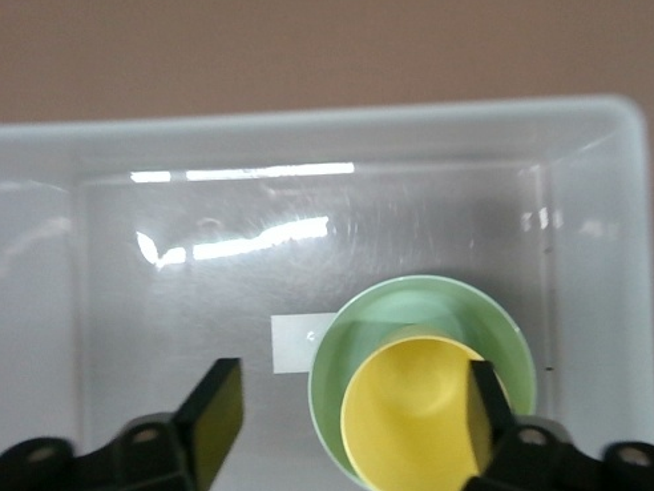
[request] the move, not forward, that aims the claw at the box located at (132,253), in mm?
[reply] Left: 149 mm; up: 19 mm.
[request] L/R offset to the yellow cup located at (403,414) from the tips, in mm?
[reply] Right: 20 mm.
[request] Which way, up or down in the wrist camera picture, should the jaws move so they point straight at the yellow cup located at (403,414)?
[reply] Down.
